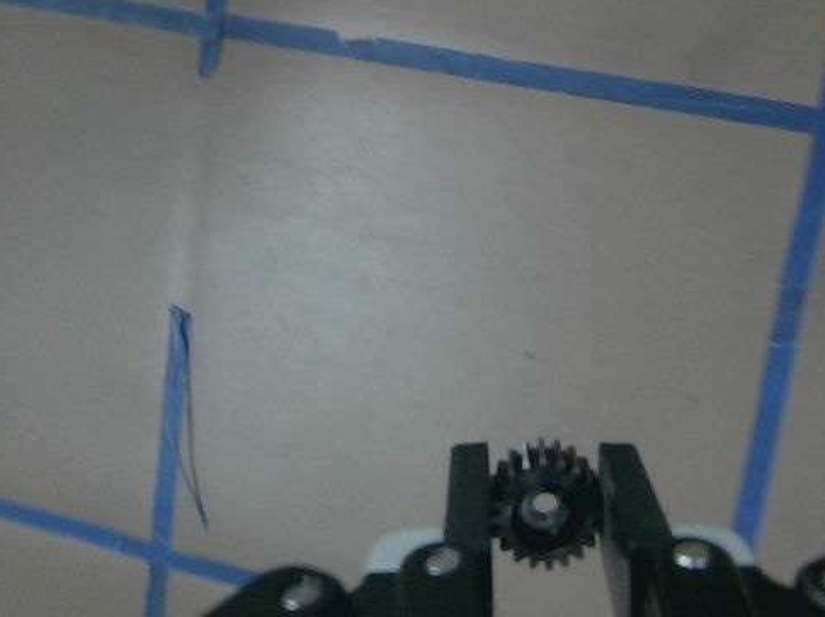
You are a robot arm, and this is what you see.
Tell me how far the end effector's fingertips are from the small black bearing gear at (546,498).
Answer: 11mm.
